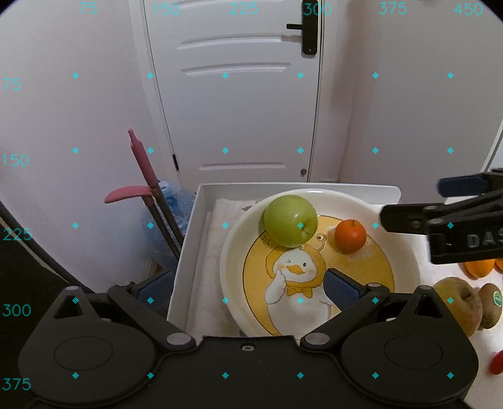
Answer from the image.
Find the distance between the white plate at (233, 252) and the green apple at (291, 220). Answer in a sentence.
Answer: As the crow flies, the white plate at (233, 252) to the green apple at (291, 220) is 6.2 cm.
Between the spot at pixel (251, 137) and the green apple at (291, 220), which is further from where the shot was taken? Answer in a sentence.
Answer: Seen from the camera, of the green apple at (291, 220) and the spot at pixel (251, 137) the further one is the spot at pixel (251, 137).
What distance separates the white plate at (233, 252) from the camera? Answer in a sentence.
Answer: From the viewpoint of this photo, the white plate at (233, 252) is 22.2 cm away.
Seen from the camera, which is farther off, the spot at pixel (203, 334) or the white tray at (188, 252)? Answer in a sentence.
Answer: Ranking the spot at pixel (203, 334) and the white tray at (188, 252) by depth, the farther comes out as the white tray at (188, 252).
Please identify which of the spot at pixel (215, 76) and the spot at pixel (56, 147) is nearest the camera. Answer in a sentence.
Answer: Looking at the spot at pixel (215, 76) and the spot at pixel (56, 147), the camera sits closer to the spot at pixel (56, 147).
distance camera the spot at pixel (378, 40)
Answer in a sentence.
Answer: The z-distance from the camera to the spot at pixel (378, 40) is 59.5 cm.
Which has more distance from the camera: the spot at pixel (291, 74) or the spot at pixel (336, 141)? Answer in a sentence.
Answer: Of the spot at pixel (336, 141) and the spot at pixel (291, 74), the one sitting further away is the spot at pixel (336, 141).
